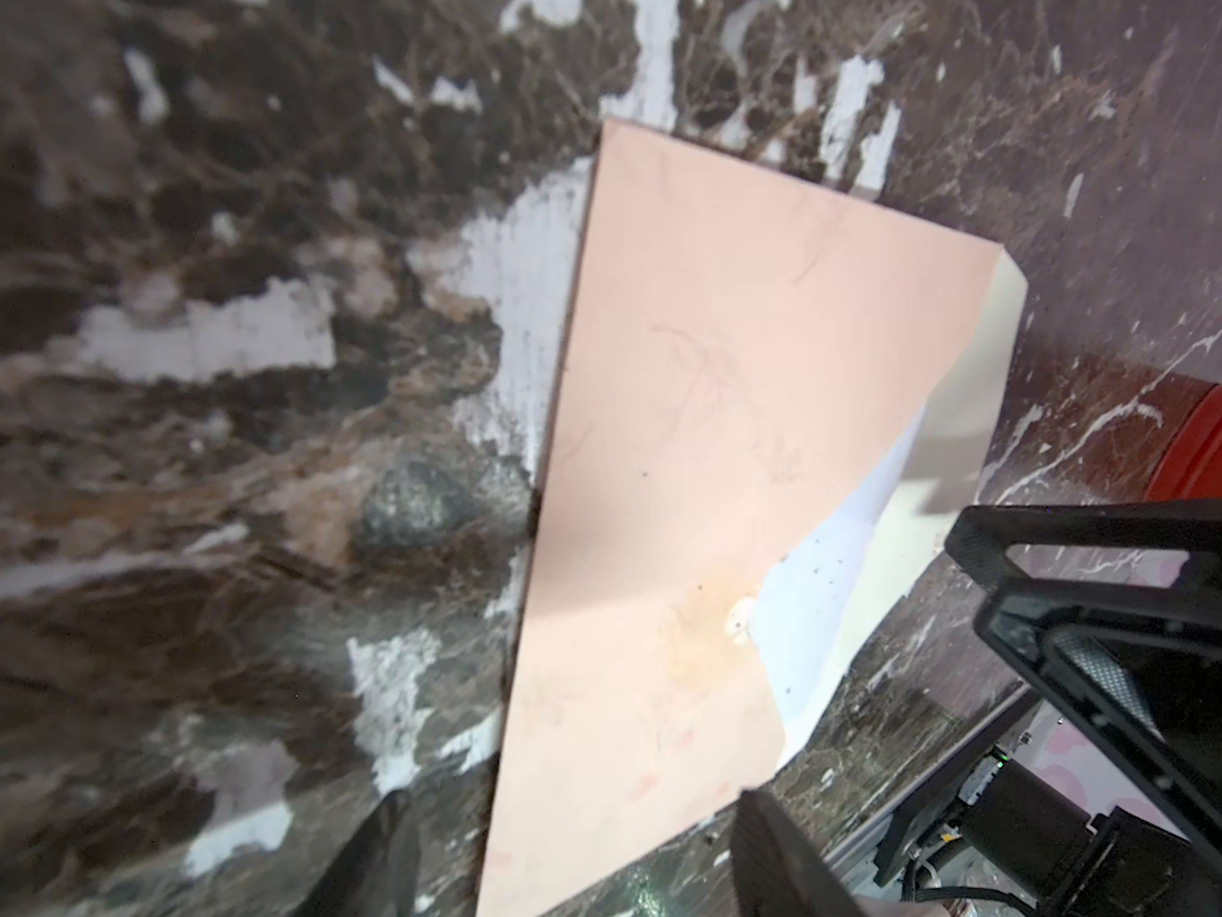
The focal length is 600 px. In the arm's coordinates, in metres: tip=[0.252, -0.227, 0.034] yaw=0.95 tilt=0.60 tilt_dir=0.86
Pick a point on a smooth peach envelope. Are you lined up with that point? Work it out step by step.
Smooth peach envelope: pixel (772, 325)
Spot straight below the gripper: (485, 704)
Gap right in the image ~ 0.063 m
Gap up in the image ~ 0.058 m
Image right, in the arm's axes = (cos(yaw), sin(yaw)) = (cos(0.95), sin(0.95)) = (0.582, 0.813)
Image up, in the arm's axes = (-sin(yaw), cos(yaw)) = (-0.813, 0.582)
Move = gap right * image right + gap up * image up = 0.063 * (0.582, 0.813) + 0.058 * (-0.813, 0.582) = (-0.010, 0.085) m
Goal = tip + move = (0.252, -0.227) + (-0.010, 0.085) = (0.242, -0.142) m
Distance to move = sqrt((-0.010)**2 + 0.085**2) = 0.086 m
Lined up (within 0.02 m)? 0.086 >= 0.02, so no
